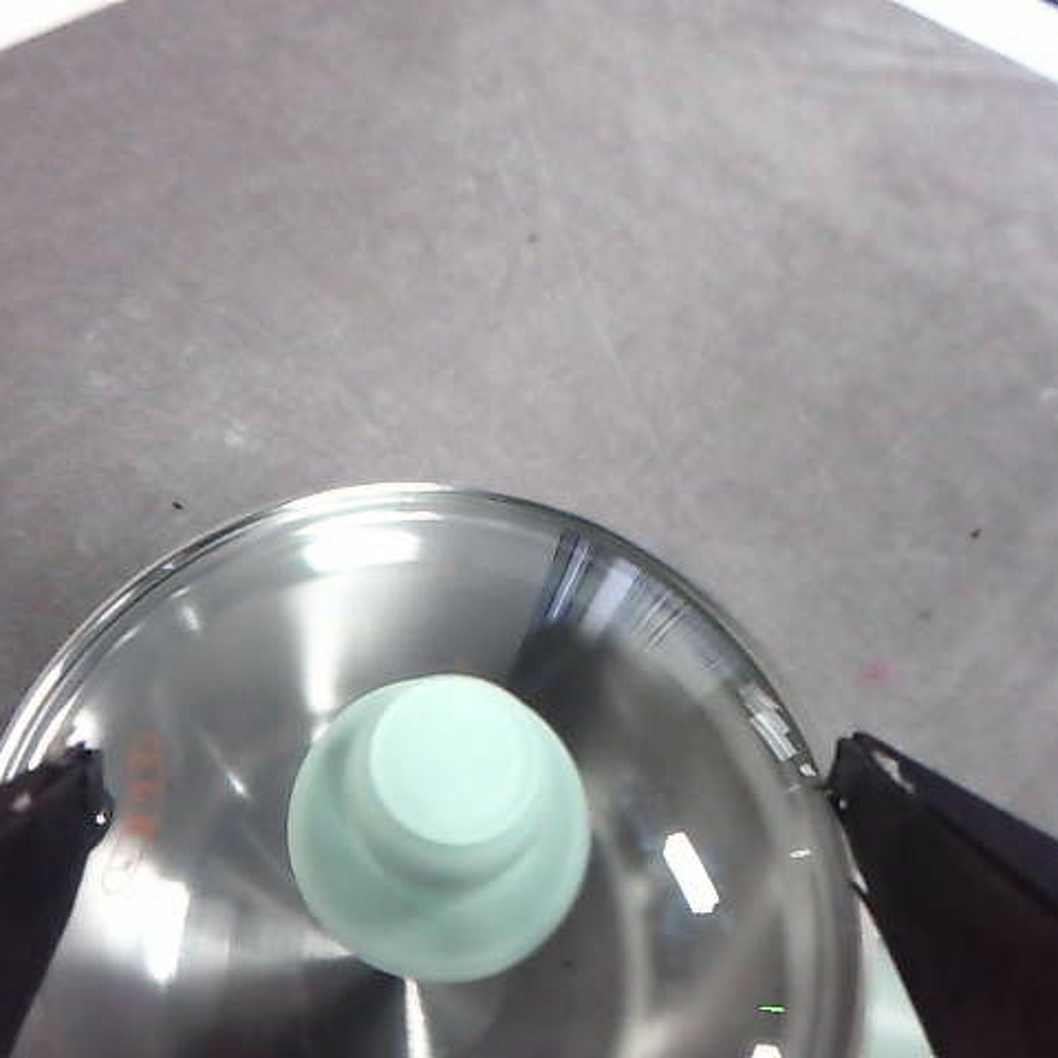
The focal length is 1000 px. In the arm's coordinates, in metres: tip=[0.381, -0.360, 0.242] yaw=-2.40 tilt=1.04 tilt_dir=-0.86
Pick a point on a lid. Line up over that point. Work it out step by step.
Lid: pixel (706, 937)
Where the gripper would land: (468, 858)
Error right in the image ≈ 0.048 m
Error up in the image ≈ 0.005 m, after correcting for the viewing angle (in raw pixels, the point is below the landing spot)
Image right, in the arm's axes = (cos(yaw), sin(yaw)) = (cos(-2.40), sin(-2.40)) = (-0.737, -0.675)
Image up, in the arm's axes = (-sin(yaw), cos(yaw)) = (0.675, -0.737)
Move = error right × image right + error up × image up = 0.048 × (-0.737, -0.675) + 0.005 × (0.675, -0.737) = (-0.032, -0.036) m
New position = tip + move = (0.381, -0.360) + (-0.032, -0.036) = (0.349, -0.396) m
Distance to move = √((-0.032)² + (-0.036)²) = 0.048 m
Lined up already (within 0.02 m)? 0.048 ≥ 0.02, so no
